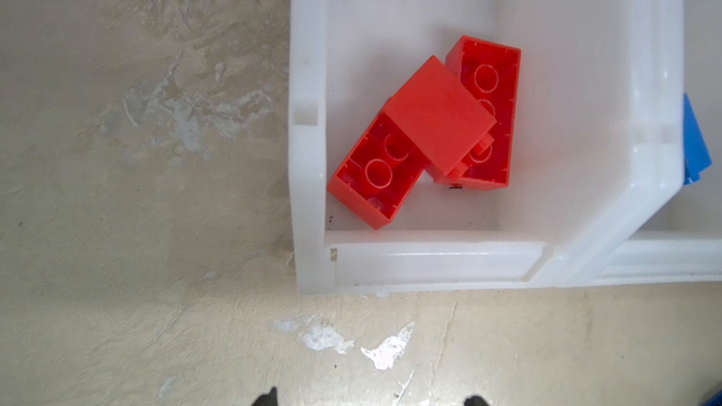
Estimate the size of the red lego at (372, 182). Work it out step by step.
Physical size ~ 3.9 cm
Edges: (352, 210), (407, 137)
Size in pixels = sqrt((407 - 352)**2 + (210 - 137)**2) = 91 px
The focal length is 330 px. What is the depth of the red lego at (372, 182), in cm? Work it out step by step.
Depth = focal length * physical size / size in pixels = 330 * 3.9 / 91 = 14.1 cm
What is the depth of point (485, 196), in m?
0.181
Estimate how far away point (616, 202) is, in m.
0.116
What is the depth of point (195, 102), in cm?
15.7
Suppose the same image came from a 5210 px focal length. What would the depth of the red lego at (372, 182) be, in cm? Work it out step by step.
Depth = focal length * physical size / size in pixels = 5210 * 3.9 / 91 = 223.3 cm
